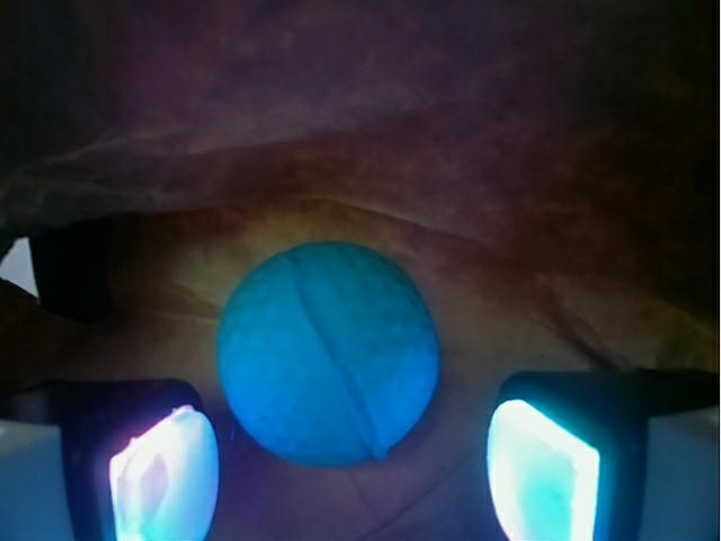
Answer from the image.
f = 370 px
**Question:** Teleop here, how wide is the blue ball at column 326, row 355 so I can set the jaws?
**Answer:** 3.8 cm

